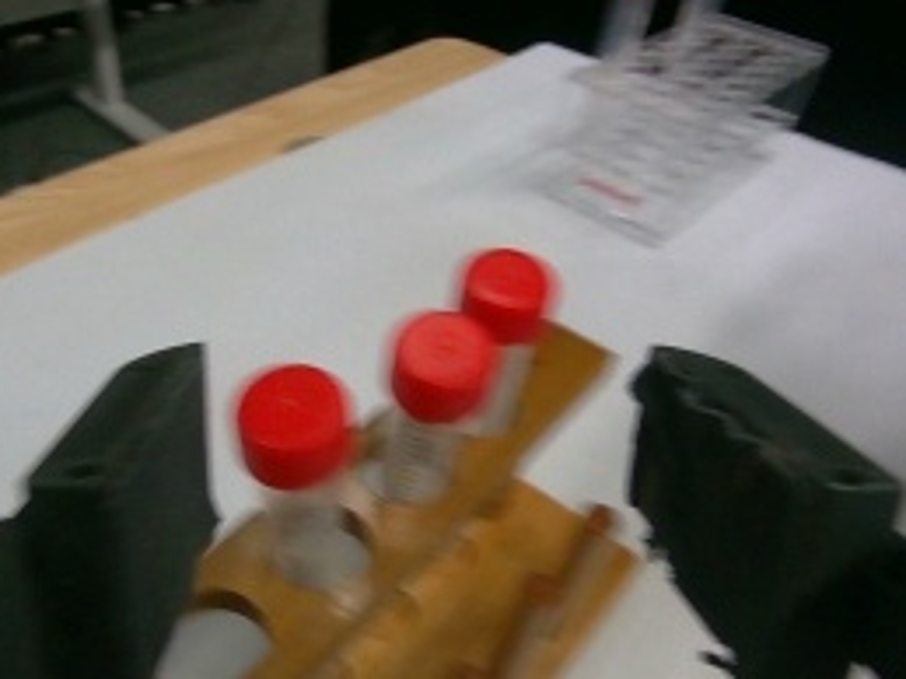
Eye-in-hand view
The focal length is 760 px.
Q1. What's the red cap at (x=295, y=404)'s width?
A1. 0.018 meters

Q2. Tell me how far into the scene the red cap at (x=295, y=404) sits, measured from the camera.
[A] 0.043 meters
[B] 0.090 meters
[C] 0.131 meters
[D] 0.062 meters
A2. C

